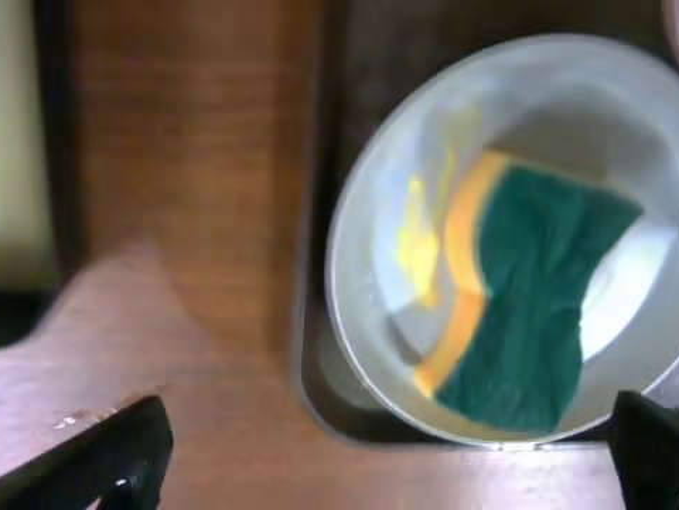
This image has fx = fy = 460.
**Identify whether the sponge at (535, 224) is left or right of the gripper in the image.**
right

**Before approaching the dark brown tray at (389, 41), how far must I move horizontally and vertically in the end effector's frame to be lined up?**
left by 0.1 cm, then up by 6.8 cm

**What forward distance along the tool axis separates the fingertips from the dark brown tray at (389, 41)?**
approx. 13.4 cm

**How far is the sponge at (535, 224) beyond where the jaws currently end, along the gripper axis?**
approx. 9.5 cm

